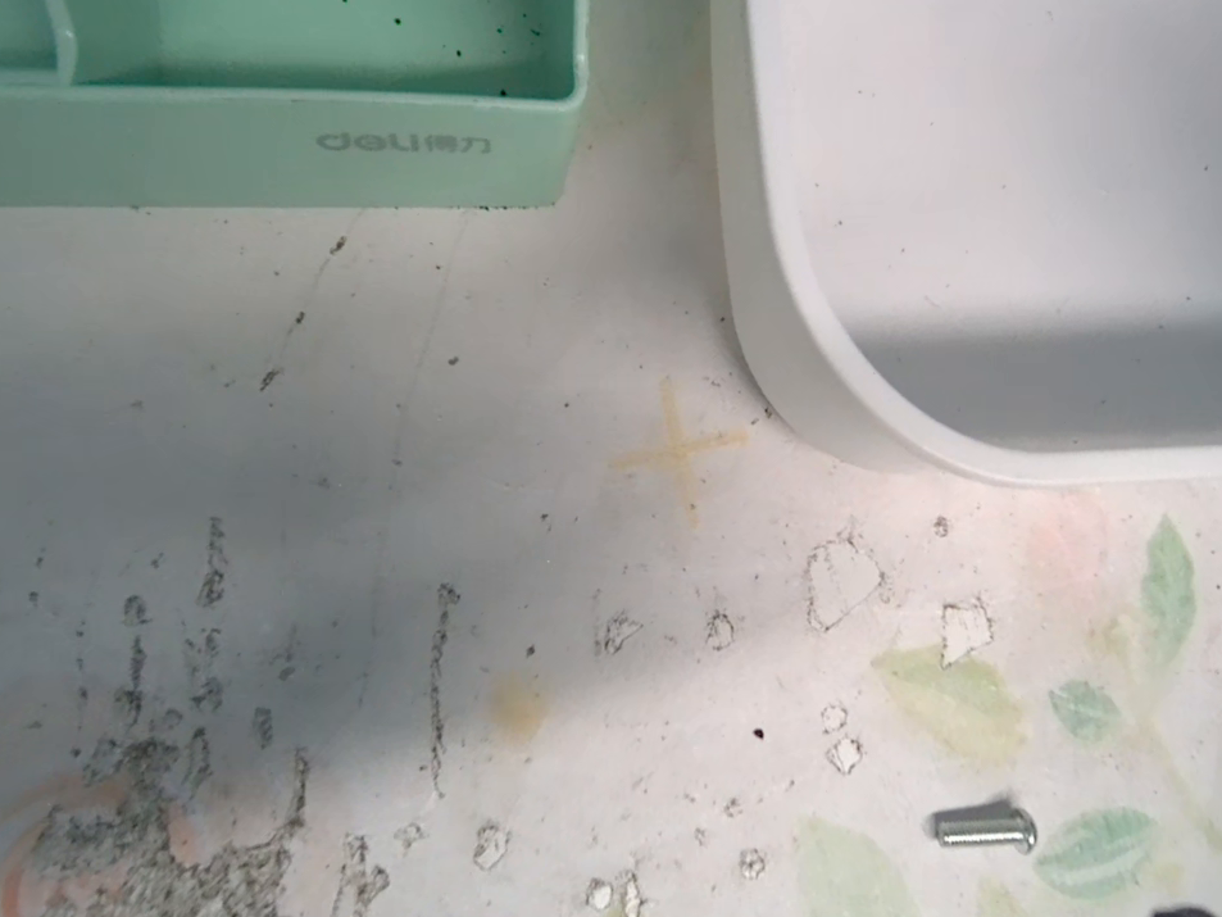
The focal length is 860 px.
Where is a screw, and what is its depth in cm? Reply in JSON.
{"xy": [970, 825], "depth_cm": 20.6}
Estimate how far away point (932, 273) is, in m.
0.225
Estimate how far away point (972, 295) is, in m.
0.227
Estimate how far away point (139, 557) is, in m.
0.169
